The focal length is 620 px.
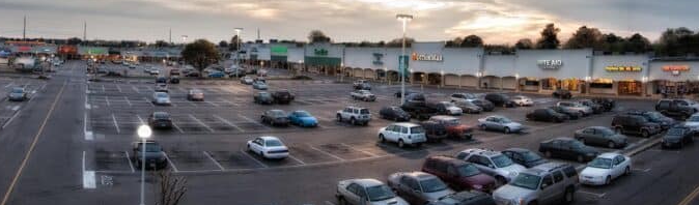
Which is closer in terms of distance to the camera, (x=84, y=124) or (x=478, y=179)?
(x=478, y=179)

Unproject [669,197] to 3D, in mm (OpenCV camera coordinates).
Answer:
(11406, 3378, 22041)

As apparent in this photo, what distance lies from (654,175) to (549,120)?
69.2 feet

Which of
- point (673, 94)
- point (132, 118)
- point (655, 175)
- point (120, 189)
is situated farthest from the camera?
point (673, 94)

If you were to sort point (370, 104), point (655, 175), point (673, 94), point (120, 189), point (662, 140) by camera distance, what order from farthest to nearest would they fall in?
point (673, 94) → point (370, 104) → point (662, 140) → point (655, 175) → point (120, 189)

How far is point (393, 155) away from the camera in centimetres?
3115

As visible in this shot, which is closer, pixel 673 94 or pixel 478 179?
pixel 478 179

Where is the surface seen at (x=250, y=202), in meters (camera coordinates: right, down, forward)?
(-3.33, 3.36, 20.89)

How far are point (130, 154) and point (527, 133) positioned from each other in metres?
25.2

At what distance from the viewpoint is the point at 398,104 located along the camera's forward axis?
62.1 meters

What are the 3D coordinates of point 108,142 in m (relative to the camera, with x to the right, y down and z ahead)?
(-12.57, 2.07, 32.32)

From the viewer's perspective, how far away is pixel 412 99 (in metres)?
55.2

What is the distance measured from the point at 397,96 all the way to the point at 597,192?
4404 centimetres

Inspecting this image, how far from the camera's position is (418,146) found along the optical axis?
34131 millimetres

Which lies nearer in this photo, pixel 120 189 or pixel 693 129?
pixel 120 189

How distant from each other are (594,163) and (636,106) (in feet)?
138

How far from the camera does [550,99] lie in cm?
6969

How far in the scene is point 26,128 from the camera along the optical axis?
118 feet

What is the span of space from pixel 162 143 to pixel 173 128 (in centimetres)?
612

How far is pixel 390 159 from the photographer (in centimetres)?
2993

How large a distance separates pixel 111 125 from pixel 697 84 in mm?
66684

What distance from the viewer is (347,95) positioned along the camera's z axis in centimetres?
7108

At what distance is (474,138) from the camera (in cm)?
3838
